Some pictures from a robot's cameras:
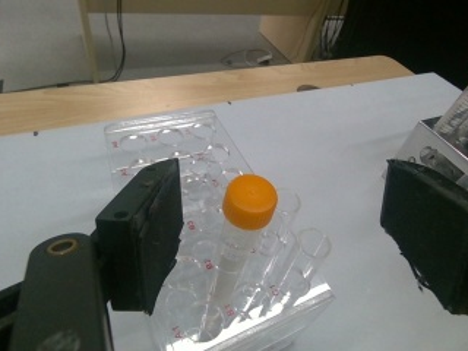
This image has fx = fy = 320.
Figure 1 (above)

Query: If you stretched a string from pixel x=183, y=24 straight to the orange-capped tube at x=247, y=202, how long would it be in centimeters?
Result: 234.7
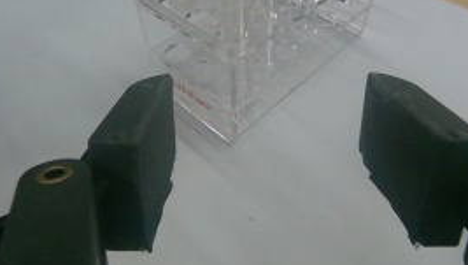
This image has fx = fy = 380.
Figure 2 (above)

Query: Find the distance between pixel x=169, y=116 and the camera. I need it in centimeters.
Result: 9.7
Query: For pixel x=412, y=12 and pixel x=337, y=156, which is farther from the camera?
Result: pixel x=412, y=12
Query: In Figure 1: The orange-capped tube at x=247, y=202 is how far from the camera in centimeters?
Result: 12.1
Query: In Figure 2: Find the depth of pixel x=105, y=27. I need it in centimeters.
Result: 32.0
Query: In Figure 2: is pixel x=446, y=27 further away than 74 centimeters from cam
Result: No.
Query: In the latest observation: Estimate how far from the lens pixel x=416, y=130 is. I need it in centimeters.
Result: 8.0
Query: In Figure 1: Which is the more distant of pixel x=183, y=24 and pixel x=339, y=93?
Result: pixel x=183, y=24
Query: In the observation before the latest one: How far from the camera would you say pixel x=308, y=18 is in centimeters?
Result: 171.8
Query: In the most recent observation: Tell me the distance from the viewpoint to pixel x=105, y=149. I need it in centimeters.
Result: 7.4
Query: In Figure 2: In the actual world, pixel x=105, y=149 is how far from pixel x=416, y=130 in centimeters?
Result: 6.3
